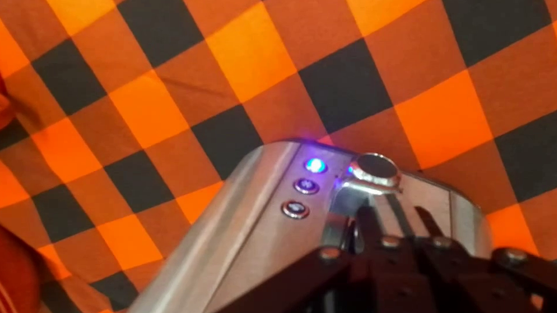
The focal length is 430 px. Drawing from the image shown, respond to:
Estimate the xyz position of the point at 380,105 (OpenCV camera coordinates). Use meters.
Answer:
(0.056, -0.028, 0.233)

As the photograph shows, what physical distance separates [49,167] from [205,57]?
0.162m

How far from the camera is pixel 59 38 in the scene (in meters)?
0.284

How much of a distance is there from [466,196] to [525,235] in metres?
0.042

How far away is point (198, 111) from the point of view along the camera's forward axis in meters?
0.273

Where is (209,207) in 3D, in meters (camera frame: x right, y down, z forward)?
(-0.033, 0.025, 0.209)

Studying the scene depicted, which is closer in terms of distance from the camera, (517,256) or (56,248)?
(517,256)

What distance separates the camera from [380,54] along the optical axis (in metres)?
0.223

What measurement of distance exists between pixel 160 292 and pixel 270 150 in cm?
9.8

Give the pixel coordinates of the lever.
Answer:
(368, 188)

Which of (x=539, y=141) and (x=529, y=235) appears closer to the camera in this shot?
(x=539, y=141)

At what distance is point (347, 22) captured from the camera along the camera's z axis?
0.223 metres

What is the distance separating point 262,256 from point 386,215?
1.96 inches

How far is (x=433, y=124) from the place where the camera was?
22.8 centimetres

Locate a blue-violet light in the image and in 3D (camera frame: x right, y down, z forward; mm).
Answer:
(315, 165), at (19, 5, 215)

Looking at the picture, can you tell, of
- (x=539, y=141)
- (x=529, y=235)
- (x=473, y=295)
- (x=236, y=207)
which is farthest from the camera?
(x=529, y=235)

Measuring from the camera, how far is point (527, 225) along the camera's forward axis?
0.231m

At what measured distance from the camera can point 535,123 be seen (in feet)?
0.690

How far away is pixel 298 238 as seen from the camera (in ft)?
0.566
